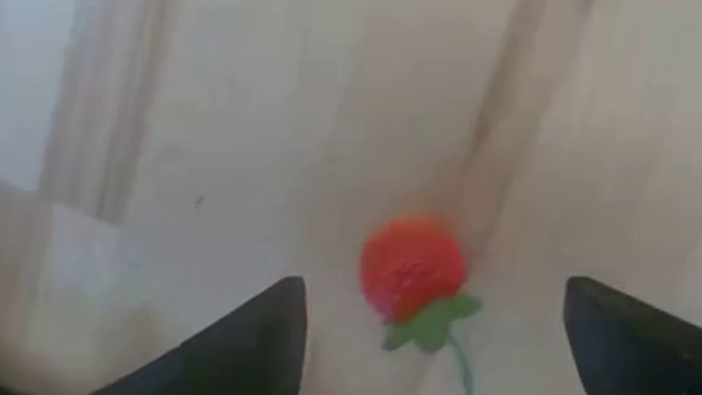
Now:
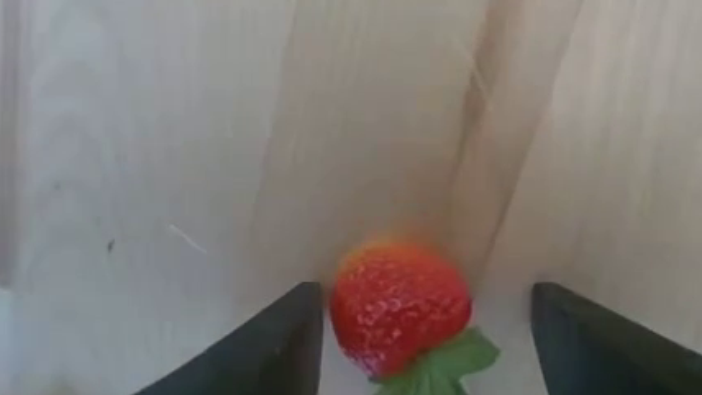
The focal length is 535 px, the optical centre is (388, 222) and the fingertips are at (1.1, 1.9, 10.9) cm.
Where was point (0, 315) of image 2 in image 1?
[107, 247]
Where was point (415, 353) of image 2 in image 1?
[419, 300]
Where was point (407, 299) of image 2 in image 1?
[418, 258]
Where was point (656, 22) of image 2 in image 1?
[626, 74]
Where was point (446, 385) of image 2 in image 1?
[439, 329]
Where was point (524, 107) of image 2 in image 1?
[521, 127]
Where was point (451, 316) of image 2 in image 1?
[450, 276]
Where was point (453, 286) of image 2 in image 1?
[454, 253]
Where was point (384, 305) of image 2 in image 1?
[399, 262]
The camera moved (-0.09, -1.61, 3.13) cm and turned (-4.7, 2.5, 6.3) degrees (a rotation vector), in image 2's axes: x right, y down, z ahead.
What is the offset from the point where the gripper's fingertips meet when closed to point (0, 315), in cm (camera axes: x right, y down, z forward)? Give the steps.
In image 1: (107, 247)
Lens distortion: small
Corrected for the turn = (107, 247) rotated by (4.7, -2.5, -6.3) degrees = (80, 236)
Parallax in x = 80 − 0 = 80 px
Pixels from centre = 80 − 388 = -308 px
Depth = (focal length × move right − pixels from centre × move ahead) / parallax = (535 × (-0.09) − (-308) × 3.13) / 80 = (-48.15 − (-964.04)) / 80 = 915.89 / 80 = 11.4 cm
Right of the camera = (x − centre x) × depth / focal length = (0 − 388) × 11.4 / 535 = -8.3 cm
Down from the camera = (y − centre y) × depth / focal length = (315 − 222) × 11.4 / 535 = 2.0 cm
Offset = (right, down, depth) − fingertips = (-8.3, 2.0, 11.4) − (1.1, 1.9, 10.9) = (-9.4, 0.1, 0.5) cm
Between the fingers? no
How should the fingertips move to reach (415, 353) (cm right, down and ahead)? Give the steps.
In image 1: (419, 300)
Lens distortion: small
Corrected for the turn = (419, 300) rotated by (4.7, -2.5, -6.3) degrees = (401, 253)
Parallax in y = 253 − 353 = -100 px
Pixels from centre = 253 − 222 = 31 px
Depth = (focal length × move down − pixels from centre × move ahead) / parallax = (535 × (-1.61) − 31 × 3.13) / (-100) = (-861.35 − 97.03) / (-100) = -958.38 / (-100) = 9.6 cm
Right of the camera = (x − centre x) × depth / focal length = (415 − 388) × 9.6 / 535 = 0.5 cm
Down from the camera = (y − centre y) × depth / focal length = (353 − 222) × 9.6 / 535 = 2.4 cm
Offset = (right, down, depth) − fingertips = (0.5, 2.4, 9.6) − (1.1, 1.9, 10.9) = (-0.6, 0.5, -1.3) cm
Between the fingers? yes
